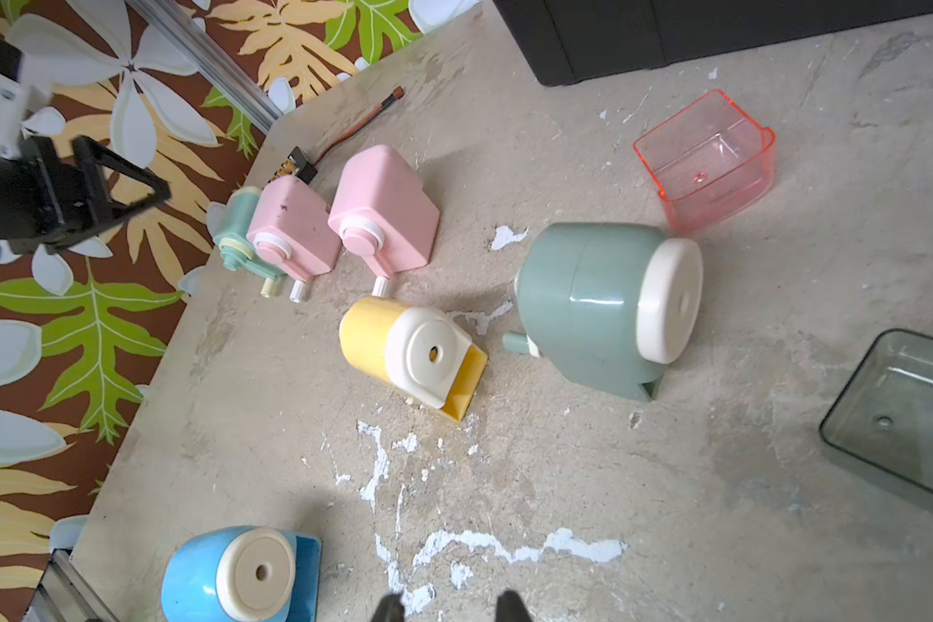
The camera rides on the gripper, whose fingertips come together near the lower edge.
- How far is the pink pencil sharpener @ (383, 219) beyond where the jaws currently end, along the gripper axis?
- 28.5 centimeters.
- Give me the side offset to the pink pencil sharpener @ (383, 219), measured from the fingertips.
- Best guess: 4.9 centimeters left.
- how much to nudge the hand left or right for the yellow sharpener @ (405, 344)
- 2.3 centimeters left, roughly.
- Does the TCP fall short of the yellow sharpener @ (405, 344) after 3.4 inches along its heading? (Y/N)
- Y
